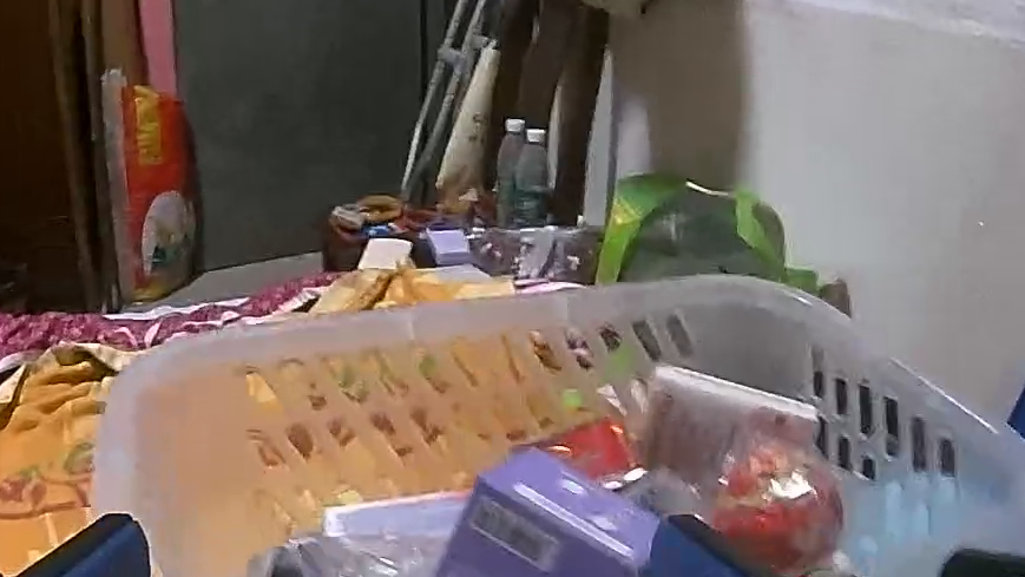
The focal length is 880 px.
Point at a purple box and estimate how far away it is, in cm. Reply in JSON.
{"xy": [545, 557], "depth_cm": 22.0}
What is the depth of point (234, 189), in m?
2.569
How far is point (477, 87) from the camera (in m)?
1.737
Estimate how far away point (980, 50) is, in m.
0.717
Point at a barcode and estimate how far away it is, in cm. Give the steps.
Location: (492, 519)
Opposite edges: (473, 507), (556, 557)
Span in the image = sqrt((556 - 473)^2 + (557 - 507)^2) = 97 px
Physical span ≈ 2.6 cm
Distance = focal length * physical span / span in the image = 880 * 2.6 / 97 = 23.6 cm
